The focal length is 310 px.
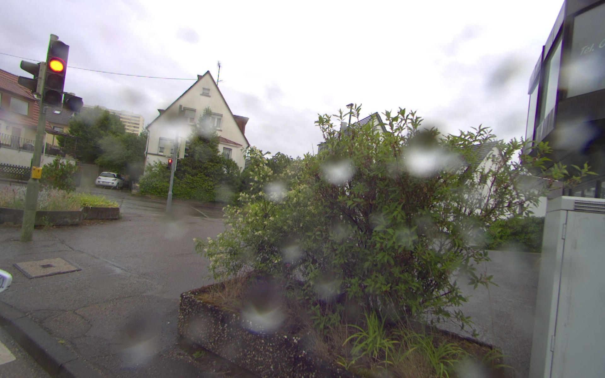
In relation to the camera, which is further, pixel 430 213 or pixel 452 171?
pixel 430 213

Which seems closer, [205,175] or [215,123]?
[205,175]

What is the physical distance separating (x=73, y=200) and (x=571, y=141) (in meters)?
12.8

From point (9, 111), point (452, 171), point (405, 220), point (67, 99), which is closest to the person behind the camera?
point (452, 171)

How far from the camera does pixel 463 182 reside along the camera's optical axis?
2.08m

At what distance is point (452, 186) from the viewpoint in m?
1.99

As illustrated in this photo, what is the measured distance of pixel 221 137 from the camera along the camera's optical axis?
25.8 metres

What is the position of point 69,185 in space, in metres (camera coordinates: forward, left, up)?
(8.08, 6.09, 0.29)

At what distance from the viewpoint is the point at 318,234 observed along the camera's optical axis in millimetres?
2815

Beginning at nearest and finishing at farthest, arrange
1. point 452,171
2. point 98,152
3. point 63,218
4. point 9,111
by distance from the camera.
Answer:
point 452,171 < point 63,218 < point 9,111 < point 98,152

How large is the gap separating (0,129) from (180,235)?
96.0ft

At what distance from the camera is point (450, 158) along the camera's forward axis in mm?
2064

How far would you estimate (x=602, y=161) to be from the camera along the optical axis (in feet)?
27.8

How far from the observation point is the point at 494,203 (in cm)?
225

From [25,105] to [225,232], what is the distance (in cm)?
3145

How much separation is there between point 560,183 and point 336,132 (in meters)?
1.56

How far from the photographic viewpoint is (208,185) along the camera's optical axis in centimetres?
2447

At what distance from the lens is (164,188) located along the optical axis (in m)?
23.6

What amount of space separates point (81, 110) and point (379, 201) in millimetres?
5909

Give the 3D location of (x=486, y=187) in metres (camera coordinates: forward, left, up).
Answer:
(2.49, -1.47, 0.08)

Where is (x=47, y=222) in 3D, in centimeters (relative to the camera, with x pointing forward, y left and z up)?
(658, 543, -51)

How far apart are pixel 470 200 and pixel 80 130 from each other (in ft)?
143
